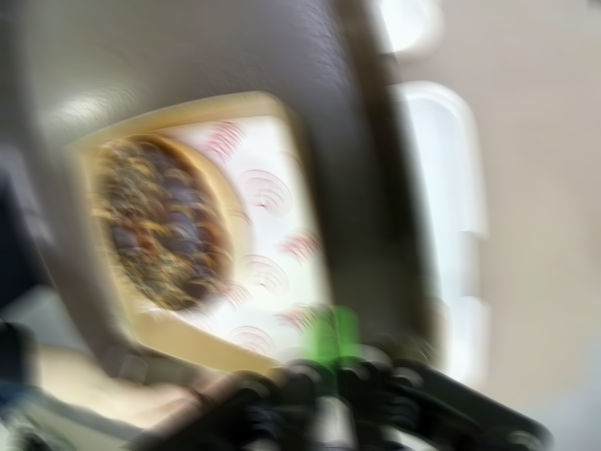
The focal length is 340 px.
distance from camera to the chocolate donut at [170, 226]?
In this image, the depth of the chocolate donut at [170, 226] is roughly 138 mm.
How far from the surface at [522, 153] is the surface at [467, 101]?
From the surface at [467, 101] to the surface at [522, 153] it is 95 mm.
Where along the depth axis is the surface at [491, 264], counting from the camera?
The range from the camera to the surface at [491, 264] is 404 mm.
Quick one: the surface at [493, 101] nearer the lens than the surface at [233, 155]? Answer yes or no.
No.
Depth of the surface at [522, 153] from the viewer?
From where the picture was taken, the surface at [522, 153] is about 342 mm away.
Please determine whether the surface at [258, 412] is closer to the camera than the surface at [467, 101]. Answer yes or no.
Yes.
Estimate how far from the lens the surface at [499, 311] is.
In this image, the depth of the surface at [499, 311] is roughly 426 mm.
